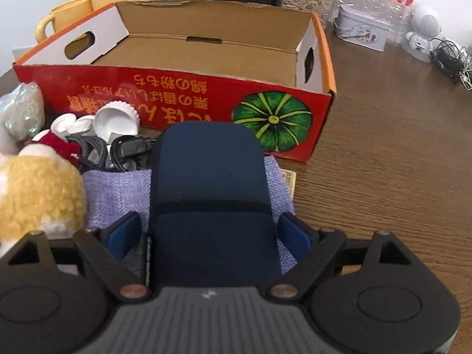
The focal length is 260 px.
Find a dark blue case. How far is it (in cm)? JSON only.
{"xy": [209, 182], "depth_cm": 14.5}
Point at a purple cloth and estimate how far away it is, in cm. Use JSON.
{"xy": [112, 188], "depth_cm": 16.2}
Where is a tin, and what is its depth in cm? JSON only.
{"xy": [361, 30], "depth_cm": 39.0}
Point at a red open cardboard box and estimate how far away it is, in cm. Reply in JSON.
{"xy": [174, 98], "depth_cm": 19.3}
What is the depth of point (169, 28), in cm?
38.3
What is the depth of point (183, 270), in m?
0.10
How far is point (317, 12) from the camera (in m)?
0.41
